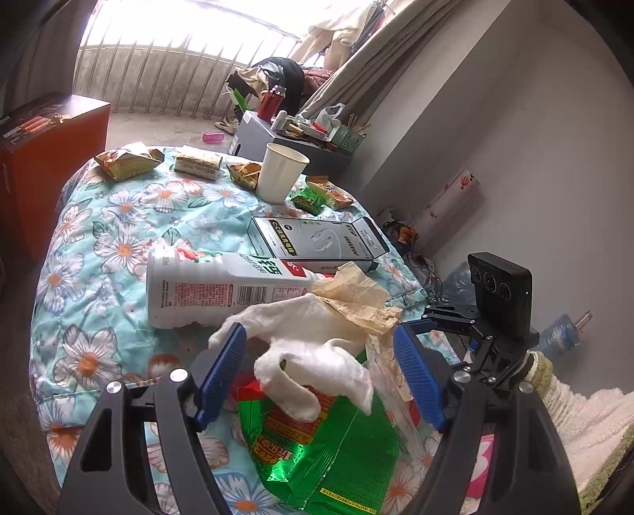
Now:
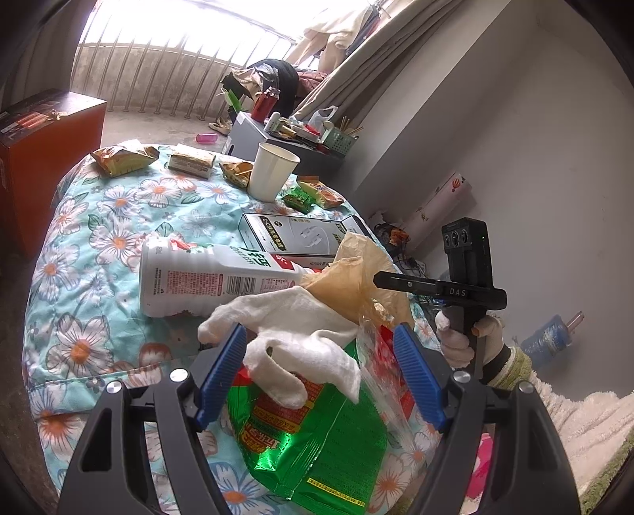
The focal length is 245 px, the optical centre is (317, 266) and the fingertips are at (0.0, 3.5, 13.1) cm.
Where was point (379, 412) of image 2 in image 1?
[391, 420]
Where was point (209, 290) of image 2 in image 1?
[219, 301]
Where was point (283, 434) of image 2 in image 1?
[296, 446]
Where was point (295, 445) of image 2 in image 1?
[308, 456]
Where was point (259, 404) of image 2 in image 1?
[271, 415]
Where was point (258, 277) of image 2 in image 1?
[270, 286]
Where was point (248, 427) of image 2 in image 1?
[260, 438]
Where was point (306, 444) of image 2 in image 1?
[319, 455]
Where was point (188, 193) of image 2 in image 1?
[194, 197]
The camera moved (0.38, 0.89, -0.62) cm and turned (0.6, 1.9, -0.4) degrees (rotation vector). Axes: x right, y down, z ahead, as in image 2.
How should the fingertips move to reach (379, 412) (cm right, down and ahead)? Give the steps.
In image 1: (391, 420)
Lens distortion: too large to triangulate
Estimated depth ≈ 19.2 cm
Right of the camera ≈ 5.8 cm
Down from the camera ≈ 13.5 cm
From the fingertips = (right, down, depth) - fingertips = (5.8, 13.5, 19.2) - (0.0, 3.5, 13.1) = (5.8, 10.0, 6.1) cm
Would the fingertips close on that exact spot? no
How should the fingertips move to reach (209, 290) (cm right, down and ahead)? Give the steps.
In image 1: (219, 301)
Lens distortion: too large to triangulate
Estimated depth ≈ 17.1 cm
Right of the camera ≈ -8.1 cm
Down from the camera ≈ 1.8 cm
From the fingertips = (right, down, depth) - fingertips = (-8.1, 1.8, 17.1) - (0.0, 3.5, 13.1) = (-8.1, -1.7, 4.0) cm
Would the fingertips close on that exact spot? no
